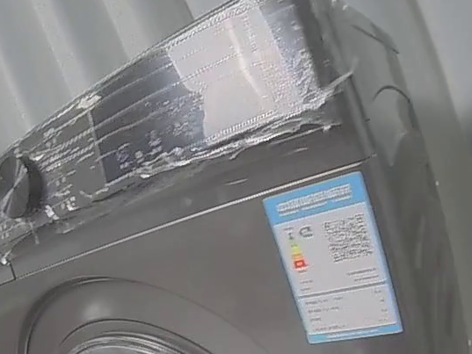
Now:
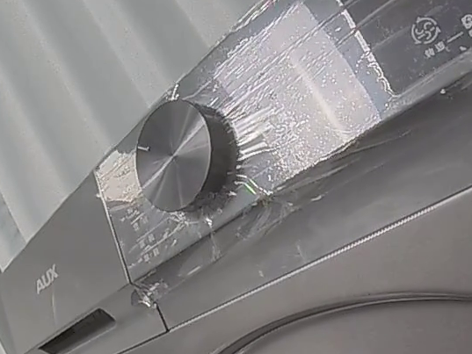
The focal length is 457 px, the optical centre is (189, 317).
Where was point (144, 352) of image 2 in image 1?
[3, 290]
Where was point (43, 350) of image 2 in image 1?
out of view
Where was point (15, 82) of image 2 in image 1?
out of view
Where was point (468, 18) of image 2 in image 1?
[143, 151]
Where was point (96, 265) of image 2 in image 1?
out of view
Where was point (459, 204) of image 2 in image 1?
[141, 239]
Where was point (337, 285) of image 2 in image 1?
[93, 268]
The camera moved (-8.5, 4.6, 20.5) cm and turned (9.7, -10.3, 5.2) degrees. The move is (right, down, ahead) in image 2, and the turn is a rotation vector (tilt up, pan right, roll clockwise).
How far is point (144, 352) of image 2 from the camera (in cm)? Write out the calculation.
In image 1: (3, 290)
Lens distortion: too large to triangulate
Depth by eye ≈ 33.1 cm
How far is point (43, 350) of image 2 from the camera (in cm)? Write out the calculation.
In image 1: out of view, so can't triangulate
Depth by eye ≈ 42.1 cm
